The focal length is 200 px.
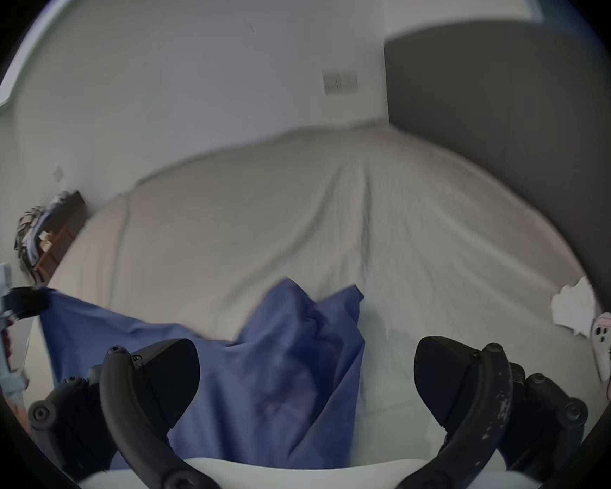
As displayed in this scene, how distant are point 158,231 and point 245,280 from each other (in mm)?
347

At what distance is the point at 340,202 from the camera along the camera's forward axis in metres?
0.380

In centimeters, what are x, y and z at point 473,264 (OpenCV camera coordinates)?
(24.2, 3.0, 22.1)

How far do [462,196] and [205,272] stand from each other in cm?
52.5

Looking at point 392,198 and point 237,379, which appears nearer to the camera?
point 237,379

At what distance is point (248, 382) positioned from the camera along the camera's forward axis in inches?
6.75

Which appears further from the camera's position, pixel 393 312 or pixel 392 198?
pixel 392 198

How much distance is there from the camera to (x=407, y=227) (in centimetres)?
29.9

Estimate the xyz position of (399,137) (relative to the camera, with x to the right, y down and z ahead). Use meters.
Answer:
(0.359, -0.409, 0.641)

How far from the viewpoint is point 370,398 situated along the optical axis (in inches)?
5.77

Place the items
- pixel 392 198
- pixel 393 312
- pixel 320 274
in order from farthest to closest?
pixel 392 198
pixel 320 274
pixel 393 312

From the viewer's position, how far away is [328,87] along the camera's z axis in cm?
79.9

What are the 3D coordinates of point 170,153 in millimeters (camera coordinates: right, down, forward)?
(-806, -540, 940)

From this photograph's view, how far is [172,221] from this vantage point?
450 mm

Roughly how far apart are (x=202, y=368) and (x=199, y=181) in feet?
2.030

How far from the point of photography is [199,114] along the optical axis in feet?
2.700

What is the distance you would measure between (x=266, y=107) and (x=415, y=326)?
42.63 inches

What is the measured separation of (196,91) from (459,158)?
3.937ft

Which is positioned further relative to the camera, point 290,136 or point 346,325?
point 290,136

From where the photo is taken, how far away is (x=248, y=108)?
2.779 ft

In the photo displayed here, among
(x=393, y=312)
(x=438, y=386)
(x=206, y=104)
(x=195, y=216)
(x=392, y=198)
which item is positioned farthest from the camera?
(x=206, y=104)

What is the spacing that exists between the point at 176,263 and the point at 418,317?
1.303ft

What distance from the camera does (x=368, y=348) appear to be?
7.23 inches
